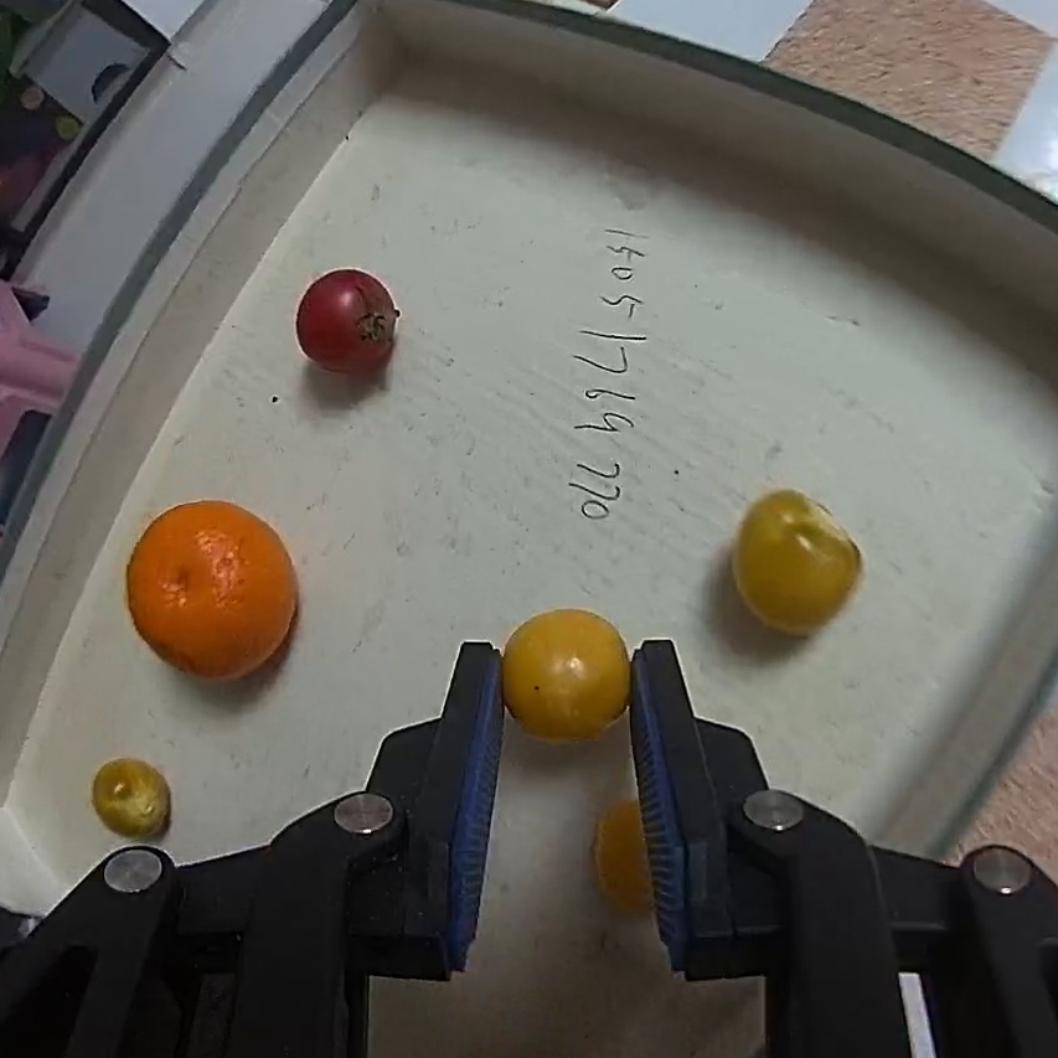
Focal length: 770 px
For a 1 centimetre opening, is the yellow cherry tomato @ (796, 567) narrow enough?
no

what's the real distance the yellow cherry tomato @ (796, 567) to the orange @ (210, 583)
11.1 centimetres

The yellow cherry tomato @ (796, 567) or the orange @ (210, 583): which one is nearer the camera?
the yellow cherry tomato

